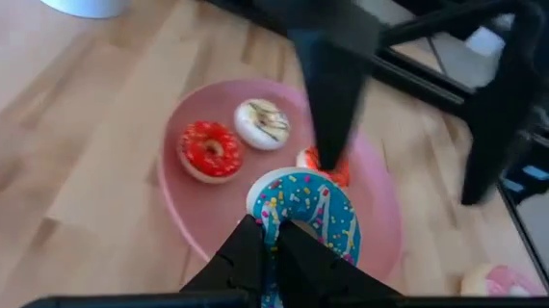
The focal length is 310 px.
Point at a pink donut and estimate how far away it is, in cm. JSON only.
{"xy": [492, 280], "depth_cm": 24.9}
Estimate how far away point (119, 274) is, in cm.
17.3
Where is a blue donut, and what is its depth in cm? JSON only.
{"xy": [293, 193], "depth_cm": 9.6}
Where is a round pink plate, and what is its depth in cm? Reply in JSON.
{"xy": [205, 205], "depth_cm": 21.4}
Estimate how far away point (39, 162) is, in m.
0.192
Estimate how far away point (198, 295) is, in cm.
3.5
